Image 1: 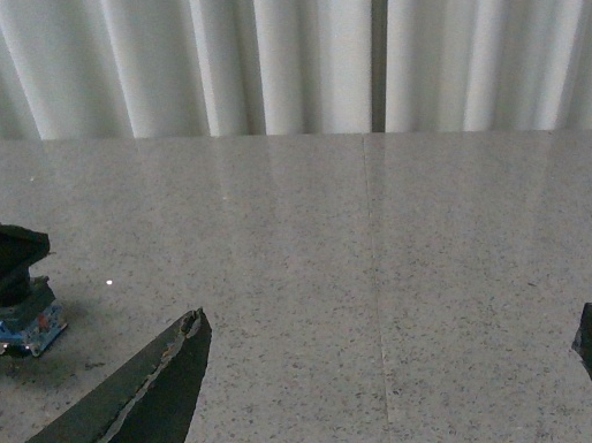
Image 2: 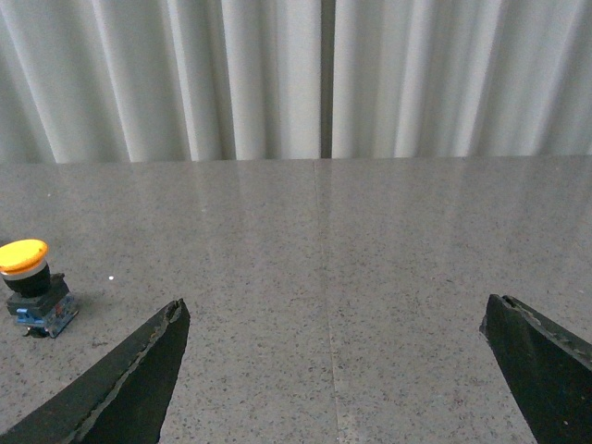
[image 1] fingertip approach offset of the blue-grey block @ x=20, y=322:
5 inches.
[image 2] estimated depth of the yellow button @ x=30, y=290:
11 inches.
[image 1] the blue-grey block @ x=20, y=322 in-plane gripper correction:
8 inches left, then 5 inches down.
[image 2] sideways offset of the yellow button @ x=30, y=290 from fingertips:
8 inches left.
